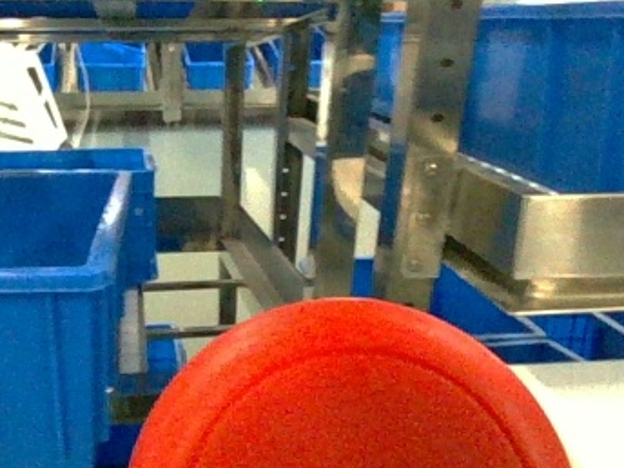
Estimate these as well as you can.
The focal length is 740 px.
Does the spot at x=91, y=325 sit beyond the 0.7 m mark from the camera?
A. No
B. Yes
A. No
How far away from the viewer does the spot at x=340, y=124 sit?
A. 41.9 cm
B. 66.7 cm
B. 66.7 cm
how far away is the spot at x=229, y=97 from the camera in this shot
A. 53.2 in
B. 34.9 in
A. 53.2 in
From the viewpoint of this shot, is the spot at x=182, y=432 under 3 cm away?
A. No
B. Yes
A. No
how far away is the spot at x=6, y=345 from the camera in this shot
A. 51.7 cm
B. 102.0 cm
A. 51.7 cm
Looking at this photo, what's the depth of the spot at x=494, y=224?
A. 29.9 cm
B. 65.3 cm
B. 65.3 cm
